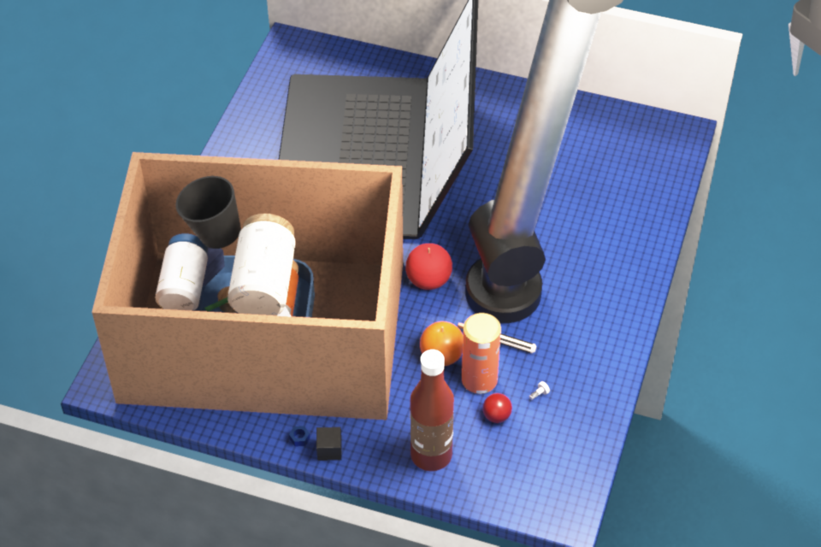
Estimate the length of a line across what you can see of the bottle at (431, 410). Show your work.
Actual size ~ 5.8 cm
Edge pixels: (410, 410), (453, 410)
Size in pixels = 453 - 410 = 43 px
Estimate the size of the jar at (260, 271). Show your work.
Actual size ~ 14.8 cm
Edge pixels: (254, 313), (270, 214)
Size in pixels = sqrt((270 - 254)**2 + (313 - 214)**2) = 100 px
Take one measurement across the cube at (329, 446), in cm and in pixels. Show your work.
Actual size ~ 4.6 cm
Edge pixels: (329, 427), (329, 460)
Size in pixels = 460 - 427 = 33 px
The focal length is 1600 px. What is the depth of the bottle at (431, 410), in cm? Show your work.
Depth = focal length * actual size / size in pixels = 1600 * 5.8 / 43 = 215.8 cm
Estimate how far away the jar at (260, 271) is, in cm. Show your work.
Depth = focal length * actual size / size in pixels = 1600 * 14.8 / 100 = 236.8 cm
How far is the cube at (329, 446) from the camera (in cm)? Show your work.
Depth = focal length * actual size / size in pixels = 1600 * 4.6 / 33 = 223.0 cm
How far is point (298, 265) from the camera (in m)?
2.47
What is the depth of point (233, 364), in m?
2.25
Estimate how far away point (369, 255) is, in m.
2.50
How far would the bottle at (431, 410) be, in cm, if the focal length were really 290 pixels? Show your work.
Depth = focal length * actual size / size in pixels = 290 * 5.8 / 43 = 39.1 cm
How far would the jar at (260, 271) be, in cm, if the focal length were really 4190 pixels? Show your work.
Depth = focal length * actual size / size in pixels = 4190 * 14.8 / 100 = 620.1 cm
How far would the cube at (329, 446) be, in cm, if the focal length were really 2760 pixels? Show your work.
Depth = focal length * actual size / size in pixels = 2760 * 4.6 / 33 = 384.7 cm
